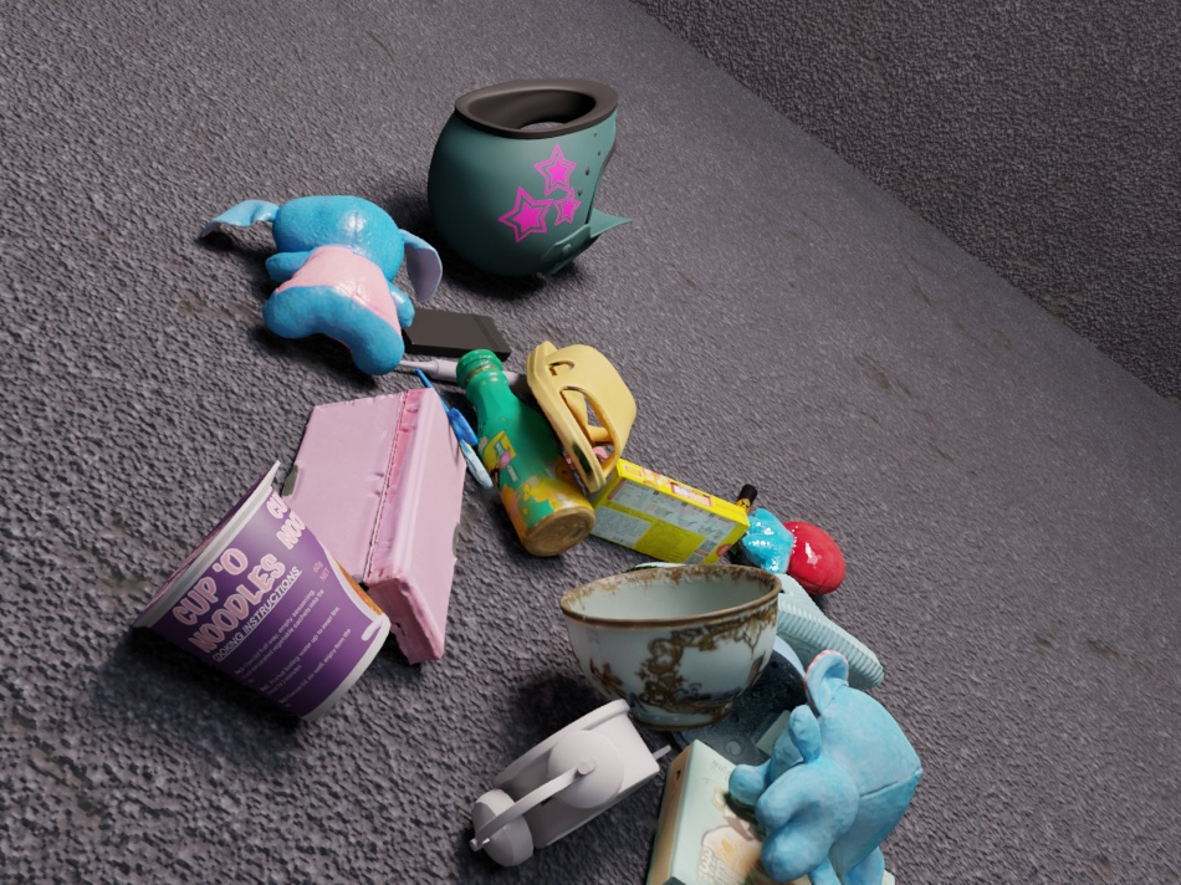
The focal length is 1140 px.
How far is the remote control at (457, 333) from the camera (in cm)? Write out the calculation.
Edges: (403, 336), (509, 347)
Real size across the line of sight ≈ 10.8 cm
Apparent size = √((509 − 403)² + (347 − 336)²) = 107 px
Depth = focal length × real size ÷ apparent size = 1140 × 10.8 ÷ 107 = 115.1 cm
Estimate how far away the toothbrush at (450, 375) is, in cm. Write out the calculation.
Edges: (397, 367), (527, 385)
Real size across the line of sight ≈ 12.8 cm
Apparent size = √((527 − 397)² + (385 − 367)²) = 131 px
Depth = focal length × real size ÷ apparent size = 1140 × 12.8 ÷ 131 = 111.4 cm
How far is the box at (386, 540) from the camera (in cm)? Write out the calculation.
Edges: (431, 389), (402, 653)
Real size across the line of sight ≈ 20.5 cm
Apparent size = √((431 − 402)² + (653 − 389)²) = 266 px
Depth = focal length × real size ÷ apparent size = 1140 × 20.5 ÷ 266 = 87.9 cm
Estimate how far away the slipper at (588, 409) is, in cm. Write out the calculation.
Edges: (543, 341), (615, 473)
Real size across the line of sight ≈ 14.0 cm
Apparent size = √((615 − 543)² + (473 − 341)²) = 150 px
Depth = focal length × real size ÷ apparent size = 1140 × 14.0 ÷ 150 = 106.4 cm
